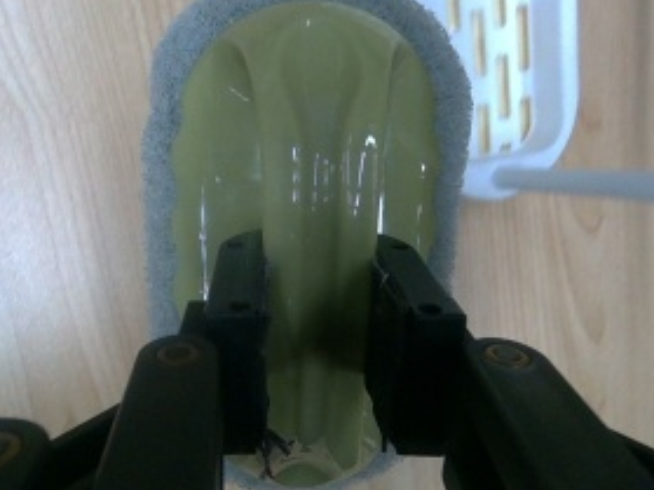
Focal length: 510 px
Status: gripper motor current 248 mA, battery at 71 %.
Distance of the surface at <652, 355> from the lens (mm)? 256 mm
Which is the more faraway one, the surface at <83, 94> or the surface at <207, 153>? The surface at <83, 94>
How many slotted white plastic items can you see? One.
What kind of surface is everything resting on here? Things are on a light surface with a wood-grain look.
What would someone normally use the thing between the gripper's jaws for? It looks like a handled sponge brush, normally used for scrubbing surfaces clean.
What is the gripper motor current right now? 248 mA
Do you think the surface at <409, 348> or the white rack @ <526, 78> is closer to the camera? The surface at <409, 348>
